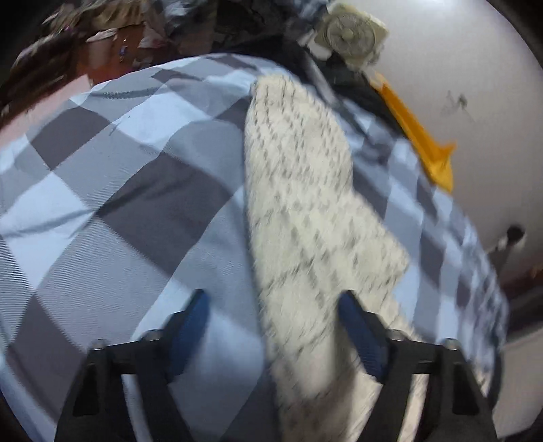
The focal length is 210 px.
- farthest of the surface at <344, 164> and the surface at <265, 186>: surface at <344, 164>
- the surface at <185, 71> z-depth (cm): 21.3
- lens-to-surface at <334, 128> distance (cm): 22.5
